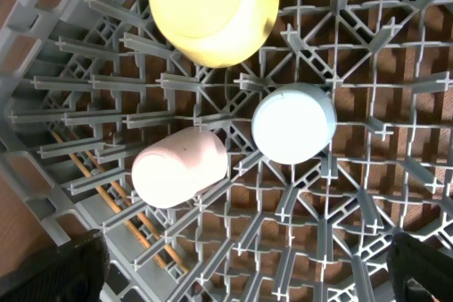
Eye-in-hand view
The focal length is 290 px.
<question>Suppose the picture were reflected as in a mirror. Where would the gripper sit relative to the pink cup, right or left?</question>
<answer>Left</answer>
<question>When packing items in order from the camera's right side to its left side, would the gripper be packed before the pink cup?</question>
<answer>Yes</answer>
